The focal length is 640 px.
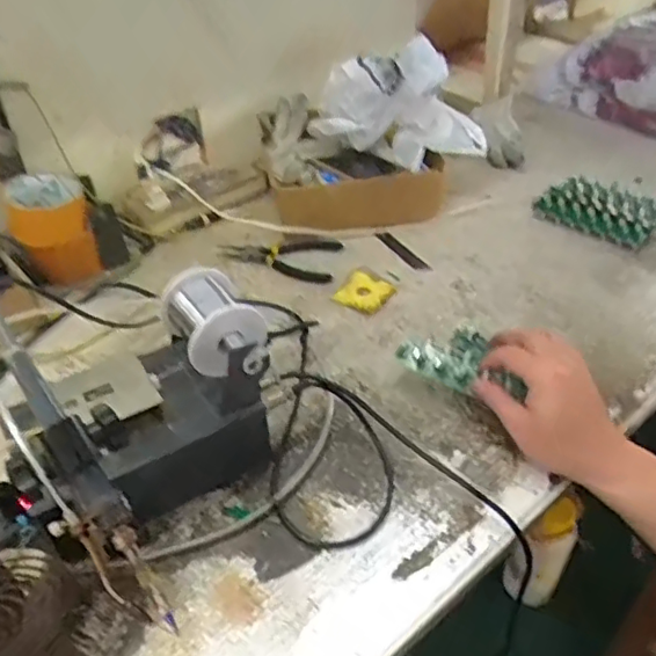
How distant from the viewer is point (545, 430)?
503 mm

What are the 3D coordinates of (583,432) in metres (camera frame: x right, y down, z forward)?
(0.196, 0.080, 0.493)

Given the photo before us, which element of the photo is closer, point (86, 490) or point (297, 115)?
point (86, 490)

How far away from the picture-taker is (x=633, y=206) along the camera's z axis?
736mm

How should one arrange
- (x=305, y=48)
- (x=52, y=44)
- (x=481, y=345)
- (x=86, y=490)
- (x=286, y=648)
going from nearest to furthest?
(x=86, y=490)
(x=286, y=648)
(x=481, y=345)
(x=52, y=44)
(x=305, y=48)

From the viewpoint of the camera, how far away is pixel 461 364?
57.1 cm

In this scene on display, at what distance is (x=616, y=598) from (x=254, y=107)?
0.948 metres

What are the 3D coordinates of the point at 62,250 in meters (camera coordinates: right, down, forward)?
(-0.286, -0.083, 0.692)

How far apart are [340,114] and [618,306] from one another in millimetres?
411

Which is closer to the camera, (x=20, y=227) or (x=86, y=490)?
(x=86, y=490)

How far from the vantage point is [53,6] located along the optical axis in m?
0.788

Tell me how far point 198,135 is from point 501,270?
442 mm

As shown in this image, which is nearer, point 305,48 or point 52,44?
point 52,44

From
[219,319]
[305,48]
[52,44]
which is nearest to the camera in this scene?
[219,319]

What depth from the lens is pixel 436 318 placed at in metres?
0.668

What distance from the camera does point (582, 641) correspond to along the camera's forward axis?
106.0 centimetres

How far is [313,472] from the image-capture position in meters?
0.532

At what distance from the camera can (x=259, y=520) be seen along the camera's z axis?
0.501m

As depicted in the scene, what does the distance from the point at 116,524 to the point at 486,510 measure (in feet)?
0.896

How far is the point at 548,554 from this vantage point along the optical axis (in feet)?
3.327

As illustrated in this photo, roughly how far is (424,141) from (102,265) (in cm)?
41.8

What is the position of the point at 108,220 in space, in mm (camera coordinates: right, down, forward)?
(-239, -117, 701)

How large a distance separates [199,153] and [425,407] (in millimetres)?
504
